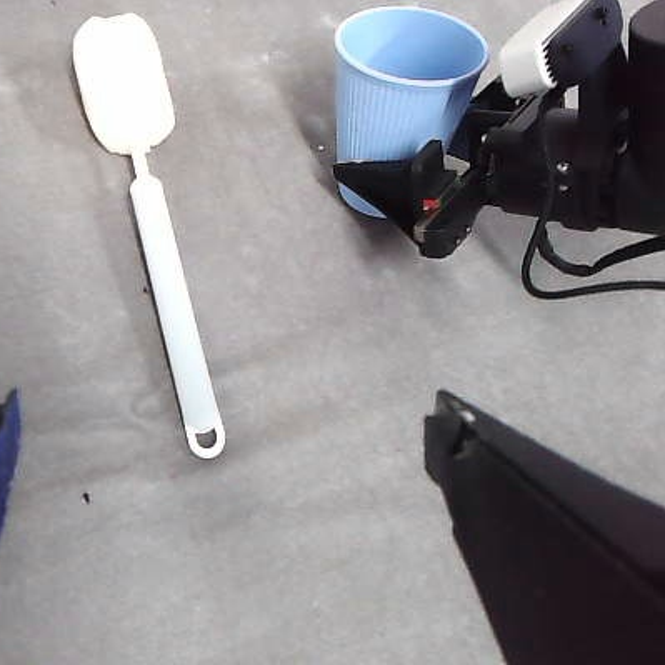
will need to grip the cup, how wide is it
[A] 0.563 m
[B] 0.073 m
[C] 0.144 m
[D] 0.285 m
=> [B]
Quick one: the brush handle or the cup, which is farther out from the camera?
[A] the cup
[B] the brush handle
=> [A]
